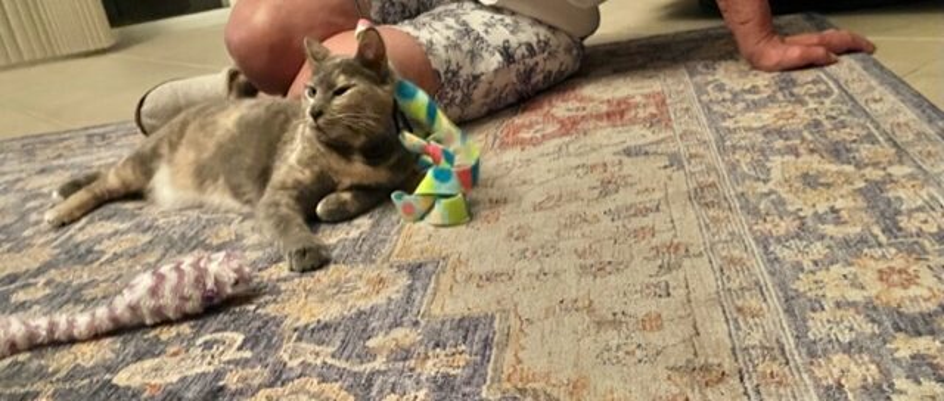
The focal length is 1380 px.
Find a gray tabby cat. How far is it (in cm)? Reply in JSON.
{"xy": [273, 157], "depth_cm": 139.6}
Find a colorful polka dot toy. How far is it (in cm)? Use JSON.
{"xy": [434, 158], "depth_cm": 131.8}
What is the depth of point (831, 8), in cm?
197.5
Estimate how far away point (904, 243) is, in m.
1.106
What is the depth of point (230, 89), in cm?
167.1
